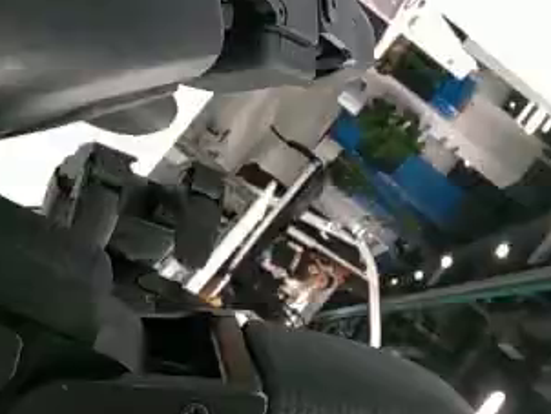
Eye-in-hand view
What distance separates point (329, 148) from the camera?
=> It's 5262 millimeters away.
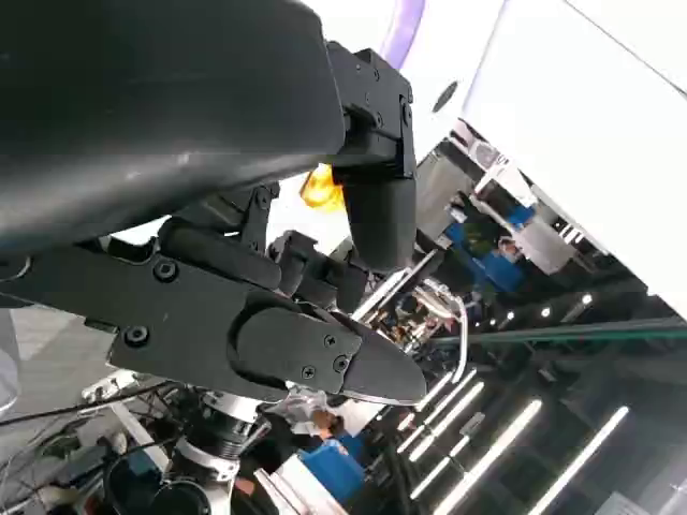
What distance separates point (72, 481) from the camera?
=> It's 2733 millimeters away.
